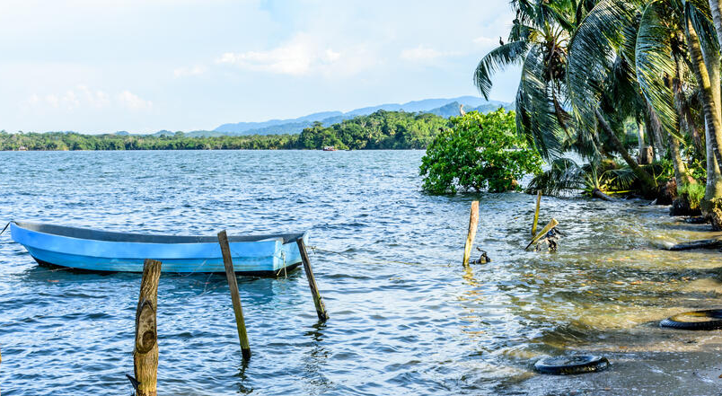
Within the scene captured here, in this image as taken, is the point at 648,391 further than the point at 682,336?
No

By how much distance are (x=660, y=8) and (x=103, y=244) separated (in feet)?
57.3

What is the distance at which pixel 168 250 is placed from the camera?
18.4 meters

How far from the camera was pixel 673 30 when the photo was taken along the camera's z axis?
19.9m

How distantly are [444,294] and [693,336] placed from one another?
6075 millimetres

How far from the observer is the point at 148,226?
98.8ft

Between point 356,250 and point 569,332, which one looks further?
point 356,250

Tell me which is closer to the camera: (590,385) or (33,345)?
(590,385)

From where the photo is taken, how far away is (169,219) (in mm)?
32653

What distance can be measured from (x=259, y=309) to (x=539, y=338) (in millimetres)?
6541

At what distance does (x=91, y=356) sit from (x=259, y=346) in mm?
3023

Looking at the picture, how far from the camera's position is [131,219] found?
3297 centimetres

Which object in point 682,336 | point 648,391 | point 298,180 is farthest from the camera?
point 298,180

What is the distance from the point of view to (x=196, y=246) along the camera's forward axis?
1811 cm

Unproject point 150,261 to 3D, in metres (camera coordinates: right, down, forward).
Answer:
(-2.82, 0.85, 8.84)

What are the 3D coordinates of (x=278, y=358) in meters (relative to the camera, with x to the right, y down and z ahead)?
(-1.45, 2.84, 11.64)

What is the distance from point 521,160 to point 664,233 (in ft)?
58.7

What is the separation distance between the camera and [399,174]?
69084mm

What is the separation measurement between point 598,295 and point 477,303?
8.60 ft

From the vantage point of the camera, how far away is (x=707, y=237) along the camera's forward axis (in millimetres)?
20146

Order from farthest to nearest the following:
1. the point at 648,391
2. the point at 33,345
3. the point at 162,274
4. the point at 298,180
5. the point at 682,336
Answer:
1. the point at 298,180
2. the point at 162,274
3. the point at 33,345
4. the point at 682,336
5. the point at 648,391

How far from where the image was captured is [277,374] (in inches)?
426

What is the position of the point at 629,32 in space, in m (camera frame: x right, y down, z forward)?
(8.03, -4.93, 19.74)
